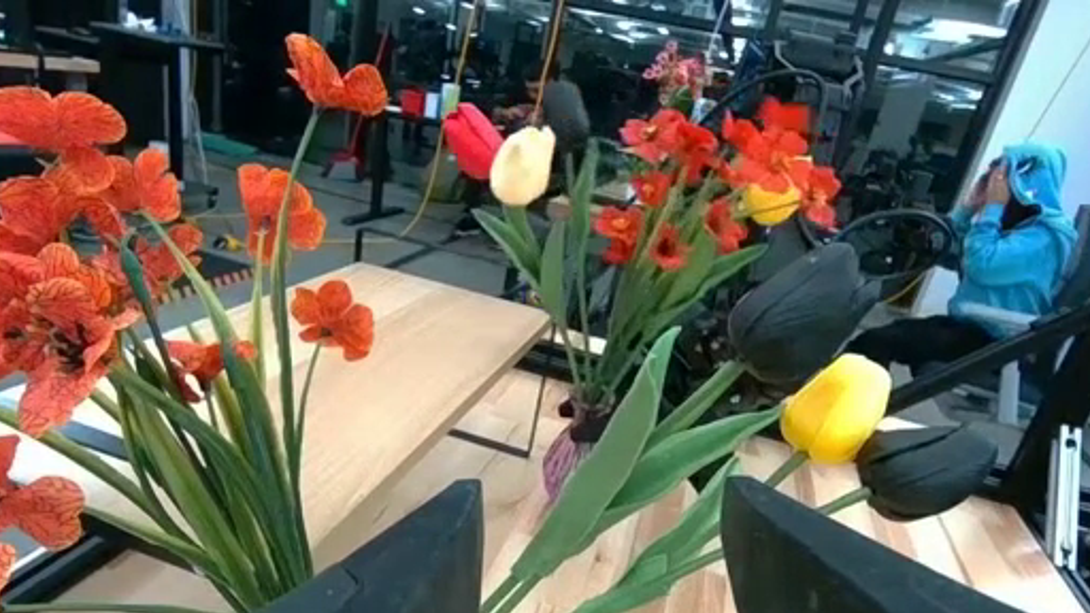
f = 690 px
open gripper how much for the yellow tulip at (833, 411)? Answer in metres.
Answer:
~0.031 metres
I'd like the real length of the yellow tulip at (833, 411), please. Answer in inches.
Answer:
~1.8 inches
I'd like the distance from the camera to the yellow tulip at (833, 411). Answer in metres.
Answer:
~0.270 metres
